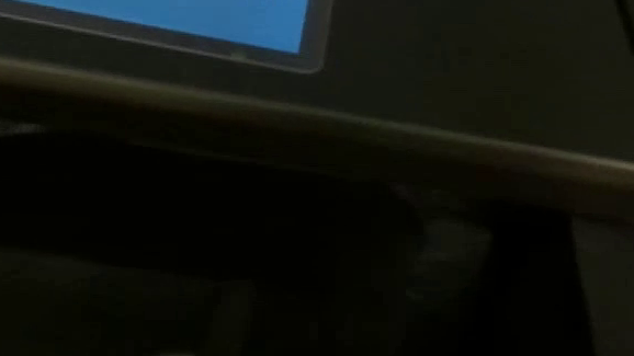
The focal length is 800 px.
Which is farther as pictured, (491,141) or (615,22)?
(615,22)

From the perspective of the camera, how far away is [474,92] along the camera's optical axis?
0.21 meters

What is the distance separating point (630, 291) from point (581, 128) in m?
0.04

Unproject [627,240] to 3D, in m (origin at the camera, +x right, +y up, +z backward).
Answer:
(0.080, -0.016, -0.207)

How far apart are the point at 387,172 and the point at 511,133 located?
0.106ft

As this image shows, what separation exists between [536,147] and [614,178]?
2.1 cm

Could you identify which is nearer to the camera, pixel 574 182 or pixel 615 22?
pixel 574 182

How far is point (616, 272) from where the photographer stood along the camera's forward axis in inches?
7.83

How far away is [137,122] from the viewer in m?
0.20

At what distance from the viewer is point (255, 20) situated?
8.49 inches

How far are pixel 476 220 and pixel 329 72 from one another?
0.08 metres

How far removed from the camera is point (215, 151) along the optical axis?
0.669ft

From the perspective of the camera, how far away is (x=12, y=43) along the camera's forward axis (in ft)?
0.64

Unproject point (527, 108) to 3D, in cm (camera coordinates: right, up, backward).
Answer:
(5.5, 1.8, -20.9)

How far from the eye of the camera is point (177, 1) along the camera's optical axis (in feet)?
0.71

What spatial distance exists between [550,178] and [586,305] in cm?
3.3

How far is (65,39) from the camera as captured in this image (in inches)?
7.81

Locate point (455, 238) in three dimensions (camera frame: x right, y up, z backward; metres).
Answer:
(0.044, -0.019, -0.256)

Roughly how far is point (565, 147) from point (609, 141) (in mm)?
13

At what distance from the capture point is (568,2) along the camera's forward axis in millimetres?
248
